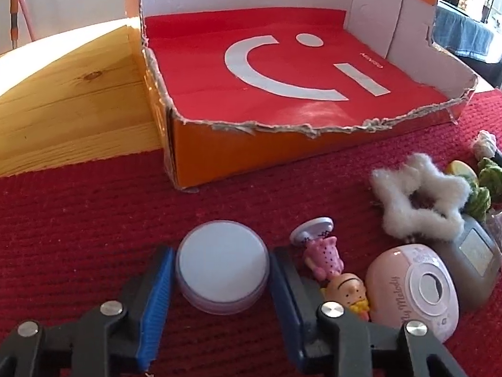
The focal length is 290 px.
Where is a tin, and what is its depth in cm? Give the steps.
Position in the image: (221, 265)
Edge pixels: (222, 220), (222, 315)
Span in the image = 315 - 220 = 95 px
Physical span: about 4.0 cm
Depth = focal length * physical span / span in the image = 290 * 4.0 / 95 = 12.2 cm
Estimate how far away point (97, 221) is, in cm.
13.9
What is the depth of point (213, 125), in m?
0.12
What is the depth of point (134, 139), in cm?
18.6
